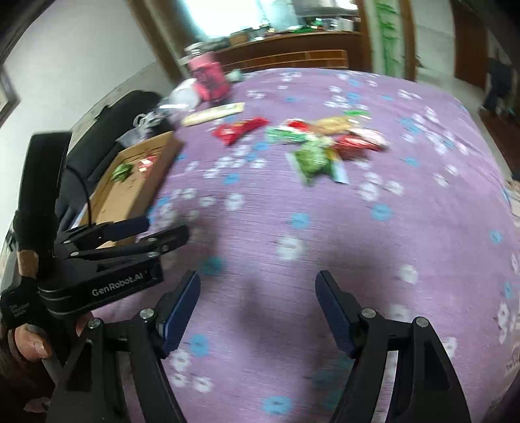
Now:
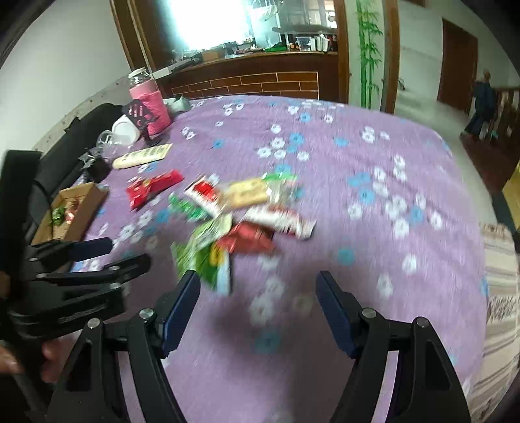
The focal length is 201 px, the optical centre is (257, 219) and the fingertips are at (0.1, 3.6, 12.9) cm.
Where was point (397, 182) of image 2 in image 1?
[432, 123]
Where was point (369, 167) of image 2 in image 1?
[411, 114]
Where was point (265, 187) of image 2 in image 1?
[346, 120]
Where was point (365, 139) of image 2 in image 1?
[403, 97]
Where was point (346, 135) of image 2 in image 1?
[389, 94]
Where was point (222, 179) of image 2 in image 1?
[305, 119]
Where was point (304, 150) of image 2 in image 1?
[360, 103]
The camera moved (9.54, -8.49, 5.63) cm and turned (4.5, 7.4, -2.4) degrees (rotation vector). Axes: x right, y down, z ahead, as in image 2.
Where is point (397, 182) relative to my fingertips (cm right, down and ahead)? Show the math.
Match in image 1: (432, 123)
Lens distortion: too large to triangulate
Estimated depth ~ 20.0 cm
Right of the camera ~ 17.2 cm
Down from the camera ~ -4.6 cm
Offset = (right, down, depth) - fingertips = (17.2, -4.6, 20.0) - (0.1, 3.6, 12.9) = (17.1, -8.2, 7.1) cm
Would the fingertips close on that exact spot? no
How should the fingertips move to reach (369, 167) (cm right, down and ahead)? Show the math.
Match in image 1: (411, 114)
Lens distortion: too large to triangulate
Estimated depth ~ 22.8 cm
Right of the camera ~ 14.7 cm
Down from the camera ~ -6.8 cm
Offset = (right, down, depth) - fingertips = (14.7, -6.8, 22.8) - (0.1, 3.6, 12.9) = (14.6, -10.4, 9.9) cm
Would the fingertips close on that exact spot? no
